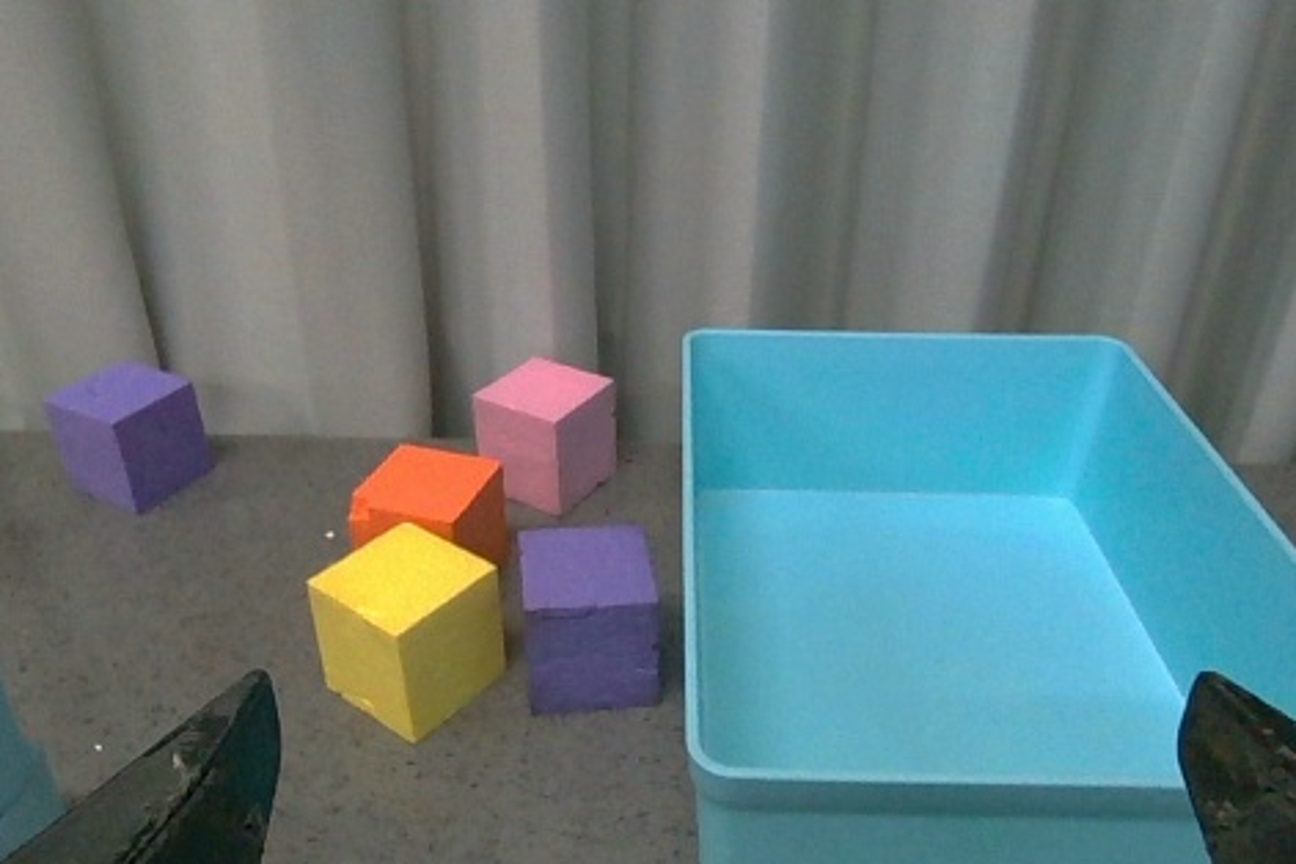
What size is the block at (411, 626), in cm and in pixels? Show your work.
Physical size: about 8.3 cm
Opposite edges: (353, 553), (469, 699)
Size in pixels = sqrt((469 - 353)^2 + (699 - 553)^2) = 186 px
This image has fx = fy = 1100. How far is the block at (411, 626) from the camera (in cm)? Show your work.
Depth = focal length * physical size / size in pixels = 1100 * 8.3 / 186 = 49.1 cm
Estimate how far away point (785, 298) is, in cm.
68.7
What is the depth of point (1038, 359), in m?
0.607
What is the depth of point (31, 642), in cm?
53.9
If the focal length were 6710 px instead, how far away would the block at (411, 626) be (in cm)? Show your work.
Depth = focal length * physical size / size in pixels = 6710 * 8.3 / 186 = 299.4 cm
